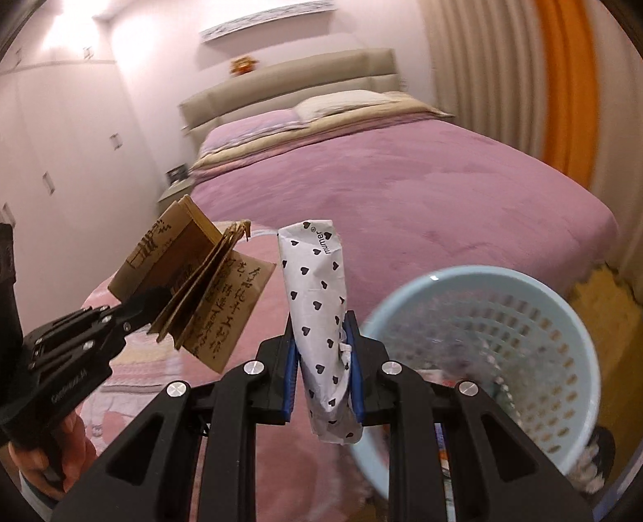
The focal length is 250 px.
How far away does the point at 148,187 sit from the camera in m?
1.797

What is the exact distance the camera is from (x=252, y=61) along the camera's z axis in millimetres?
1573

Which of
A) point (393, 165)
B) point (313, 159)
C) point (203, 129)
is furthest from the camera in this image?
point (203, 129)

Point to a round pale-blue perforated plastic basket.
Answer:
(570, 316)

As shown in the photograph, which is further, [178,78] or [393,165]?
[178,78]

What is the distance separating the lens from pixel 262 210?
2.921 feet

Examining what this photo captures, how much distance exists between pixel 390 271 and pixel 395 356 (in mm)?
262

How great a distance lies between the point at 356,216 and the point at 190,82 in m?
2.079

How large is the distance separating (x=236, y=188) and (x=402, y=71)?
6.495 ft

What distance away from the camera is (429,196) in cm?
71.2

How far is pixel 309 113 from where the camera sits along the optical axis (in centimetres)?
145.4

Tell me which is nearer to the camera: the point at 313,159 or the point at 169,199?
the point at 313,159

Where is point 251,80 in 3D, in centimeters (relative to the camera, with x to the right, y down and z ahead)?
(-56.3, -143.7, 159.7)

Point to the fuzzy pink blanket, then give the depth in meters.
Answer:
(261, 452), 0.160 meters

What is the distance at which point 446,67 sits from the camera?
1578 millimetres

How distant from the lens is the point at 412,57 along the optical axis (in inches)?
68.21

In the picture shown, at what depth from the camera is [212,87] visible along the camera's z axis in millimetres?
1593

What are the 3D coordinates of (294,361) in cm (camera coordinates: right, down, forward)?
(-1.0, 3.9, 9.2)

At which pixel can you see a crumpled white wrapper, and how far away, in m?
(321, 304), 0.105 m

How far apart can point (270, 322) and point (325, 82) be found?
2.109m
